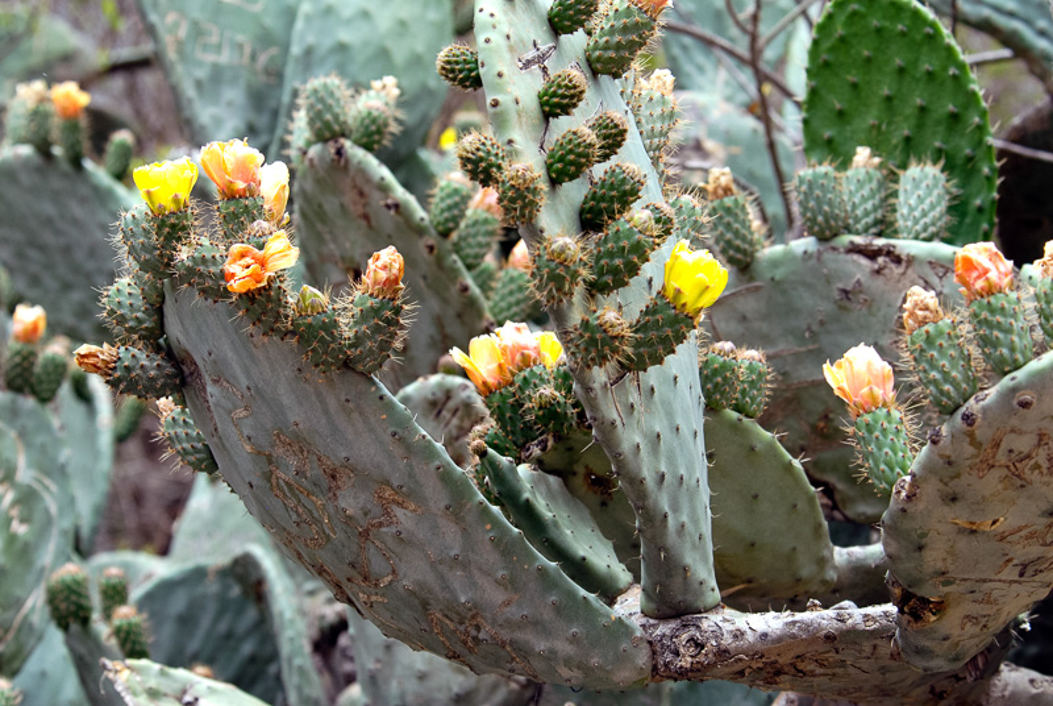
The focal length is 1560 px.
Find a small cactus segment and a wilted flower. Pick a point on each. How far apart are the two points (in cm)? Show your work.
Small cactus segment: at (557, 526), depth ≈ 116.7 cm
Wilted flower: at (861, 380), depth ≈ 111.8 cm
Gap across the image ≈ 24.4 cm
Depth gap = 116.7 − 111.8 = 4.9 cm
Total distance = √(gap across the image² + depth gap²) = √(24.4² + 4.9²) = 24.9 cm
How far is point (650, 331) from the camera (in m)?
1.028
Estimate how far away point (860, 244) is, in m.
1.451
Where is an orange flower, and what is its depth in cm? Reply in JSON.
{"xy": [258, 262], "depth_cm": 99.4}
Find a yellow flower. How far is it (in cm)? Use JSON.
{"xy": [693, 279], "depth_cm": 102.2}
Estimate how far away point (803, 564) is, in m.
1.233
